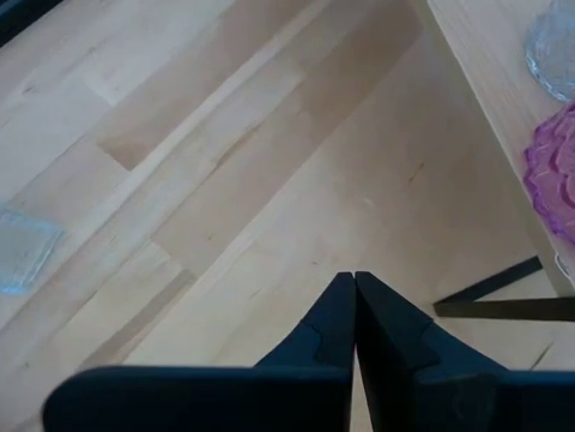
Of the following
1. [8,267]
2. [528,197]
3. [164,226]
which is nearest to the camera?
[528,197]

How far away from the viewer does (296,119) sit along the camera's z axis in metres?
0.320

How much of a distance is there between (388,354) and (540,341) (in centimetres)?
29.2

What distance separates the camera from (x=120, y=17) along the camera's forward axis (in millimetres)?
332

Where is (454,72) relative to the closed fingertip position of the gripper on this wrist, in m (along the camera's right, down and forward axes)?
(0.061, -0.088, 0.069)

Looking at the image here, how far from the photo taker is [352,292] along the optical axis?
0.089m

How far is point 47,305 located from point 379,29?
0.344 m

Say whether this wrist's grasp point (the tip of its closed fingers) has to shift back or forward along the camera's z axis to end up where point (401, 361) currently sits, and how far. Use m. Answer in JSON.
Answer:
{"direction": "back", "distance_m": 0.047}

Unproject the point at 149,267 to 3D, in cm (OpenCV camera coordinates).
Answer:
(-10.0, 3.7, 28.7)

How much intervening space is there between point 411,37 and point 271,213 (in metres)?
0.206

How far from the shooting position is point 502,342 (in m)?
0.285

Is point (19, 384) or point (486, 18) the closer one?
point (486, 18)

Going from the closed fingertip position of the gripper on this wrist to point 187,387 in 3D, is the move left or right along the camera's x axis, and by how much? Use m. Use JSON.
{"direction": "left", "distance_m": 0.027}

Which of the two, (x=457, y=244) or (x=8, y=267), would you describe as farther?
(x=457, y=244)

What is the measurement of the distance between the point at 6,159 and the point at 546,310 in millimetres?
363

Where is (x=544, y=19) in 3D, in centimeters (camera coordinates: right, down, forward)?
(12.1, -9.2, 17.3)

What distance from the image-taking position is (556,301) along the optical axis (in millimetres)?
160

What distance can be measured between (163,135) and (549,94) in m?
0.259

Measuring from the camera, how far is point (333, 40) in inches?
13.31

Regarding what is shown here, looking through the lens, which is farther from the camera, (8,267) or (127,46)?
(127,46)

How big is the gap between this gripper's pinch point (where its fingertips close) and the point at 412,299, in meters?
0.203

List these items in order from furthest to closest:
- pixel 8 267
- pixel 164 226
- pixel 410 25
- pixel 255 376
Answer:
1. pixel 410 25
2. pixel 164 226
3. pixel 8 267
4. pixel 255 376

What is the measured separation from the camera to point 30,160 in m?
0.302

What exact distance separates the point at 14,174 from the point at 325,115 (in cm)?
23.9

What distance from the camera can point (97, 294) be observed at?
0.281 meters

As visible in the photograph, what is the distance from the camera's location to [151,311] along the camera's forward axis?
0.920 feet

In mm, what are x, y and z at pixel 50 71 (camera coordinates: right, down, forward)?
(-186, -114, 318)
